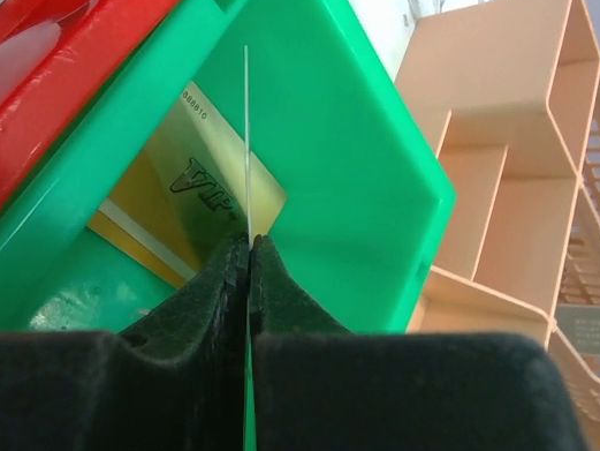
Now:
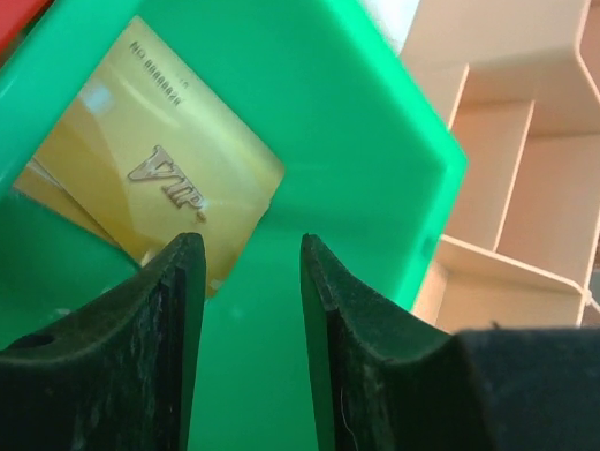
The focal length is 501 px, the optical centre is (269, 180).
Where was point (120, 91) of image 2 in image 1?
hidden
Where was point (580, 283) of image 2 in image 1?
[547, 311]
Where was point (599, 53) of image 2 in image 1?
[564, 107]
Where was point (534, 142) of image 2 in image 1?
[507, 183]
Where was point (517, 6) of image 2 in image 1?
[495, 61]
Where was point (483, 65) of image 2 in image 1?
[463, 112]
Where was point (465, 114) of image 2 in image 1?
[447, 155]
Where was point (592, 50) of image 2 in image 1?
[558, 104]
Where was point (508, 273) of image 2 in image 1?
[483, 301]
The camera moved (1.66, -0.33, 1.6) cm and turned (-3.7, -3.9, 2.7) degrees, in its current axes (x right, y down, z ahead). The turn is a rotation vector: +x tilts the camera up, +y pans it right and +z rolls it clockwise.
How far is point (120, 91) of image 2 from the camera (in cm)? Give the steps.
Match in image 1: hidden, so can't triangulate
Depth by eye ≈ 15.9 cm
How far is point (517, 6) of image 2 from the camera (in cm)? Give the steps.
Match in image 1: (495, 61)
Lens distortion: small
Without the rotation = (495, 61) rotated by (3.7, 3.9, -2.7) degrees = (535, 10)
Parallax in x = 535 − 517 = 18 px
Pixels from centre = 535 − 269 = 266 px
Depth = (focal length × move right − pixels from centre × move ahead) / parallax = (501 × 1.66 − 266 × 1.6) / 18 = (831.66 − 425.6) / 18 = 406.06 / 18 = 22.6 cm
